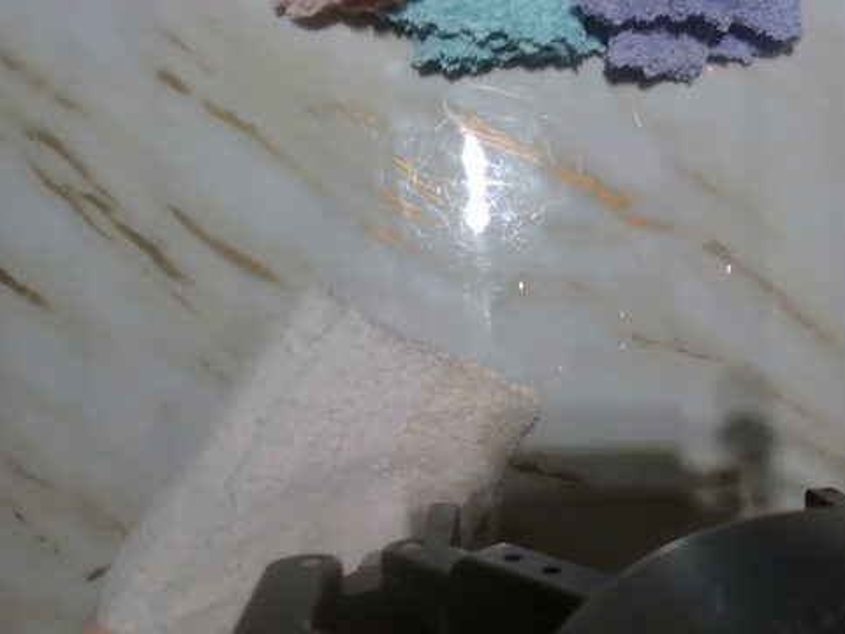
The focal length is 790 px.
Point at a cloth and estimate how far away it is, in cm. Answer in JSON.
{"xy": [474, 36], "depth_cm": 40.5}
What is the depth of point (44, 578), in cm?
43.1
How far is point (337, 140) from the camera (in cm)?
42.5
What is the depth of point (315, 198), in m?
0.426
